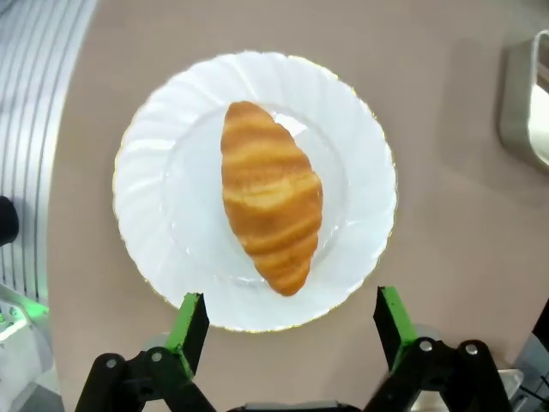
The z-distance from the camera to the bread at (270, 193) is 194 millimetres.
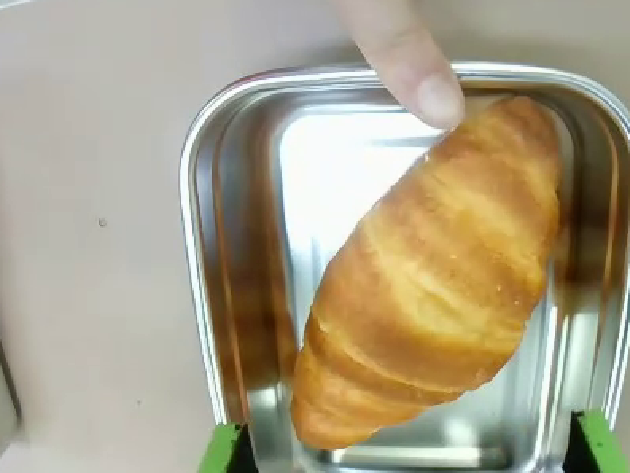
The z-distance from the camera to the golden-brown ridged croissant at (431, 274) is 133 millimetres.
